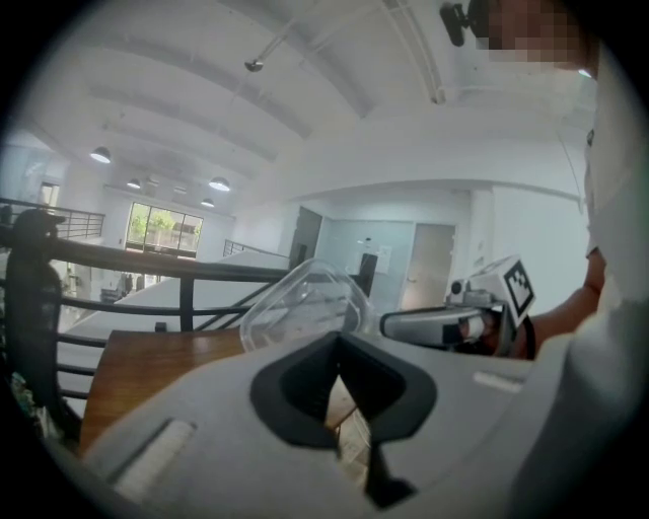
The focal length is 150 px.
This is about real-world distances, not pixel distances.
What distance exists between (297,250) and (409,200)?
295.9 centimetres

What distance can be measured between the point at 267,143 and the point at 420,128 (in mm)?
3777

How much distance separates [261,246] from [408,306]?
4.31 m

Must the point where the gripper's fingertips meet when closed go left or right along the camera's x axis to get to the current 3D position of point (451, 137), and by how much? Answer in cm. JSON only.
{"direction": "right", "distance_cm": 143.4}

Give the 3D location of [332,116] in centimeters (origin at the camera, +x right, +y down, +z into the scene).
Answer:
(-0.2, -278.5, 241.5)

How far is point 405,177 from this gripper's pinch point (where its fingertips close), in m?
2.01

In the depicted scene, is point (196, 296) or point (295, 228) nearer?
point (196, 296)

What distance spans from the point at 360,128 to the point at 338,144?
496 millimetres

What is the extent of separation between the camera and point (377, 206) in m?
4.00

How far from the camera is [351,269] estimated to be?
14.356ft

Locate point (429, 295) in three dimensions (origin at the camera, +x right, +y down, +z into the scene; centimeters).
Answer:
(218.7, 89.7, 305.2)

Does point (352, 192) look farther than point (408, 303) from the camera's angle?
No

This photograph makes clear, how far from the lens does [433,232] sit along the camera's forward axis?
316.8 cm

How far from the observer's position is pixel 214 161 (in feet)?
12.42

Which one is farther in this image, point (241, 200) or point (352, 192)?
point (241, 200)

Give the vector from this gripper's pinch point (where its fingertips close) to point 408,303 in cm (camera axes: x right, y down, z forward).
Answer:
(179.2, 108.5, 321.6)

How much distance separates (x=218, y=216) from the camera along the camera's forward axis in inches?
235.47

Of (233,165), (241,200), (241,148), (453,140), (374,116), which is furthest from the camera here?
(241,200)

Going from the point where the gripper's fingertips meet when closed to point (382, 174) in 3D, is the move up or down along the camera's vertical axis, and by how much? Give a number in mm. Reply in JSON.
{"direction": "up", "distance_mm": 1118}

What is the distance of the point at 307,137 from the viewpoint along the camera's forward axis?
3087 mm

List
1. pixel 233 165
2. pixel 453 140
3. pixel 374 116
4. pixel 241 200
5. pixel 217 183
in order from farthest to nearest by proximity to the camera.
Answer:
1. pixel 241 200
2. pixel 233 165
3. pixel 217 183
4. pixel 374 116
5. pixel 453 140

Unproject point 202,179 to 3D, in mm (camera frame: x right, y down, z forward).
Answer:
(-5185, -3038, 4653)

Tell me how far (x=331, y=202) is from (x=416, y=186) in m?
3.33

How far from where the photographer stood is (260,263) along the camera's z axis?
2330mm

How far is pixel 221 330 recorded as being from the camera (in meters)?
0.59

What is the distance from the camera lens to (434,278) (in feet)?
9.98

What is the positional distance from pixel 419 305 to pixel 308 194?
133.40 inches
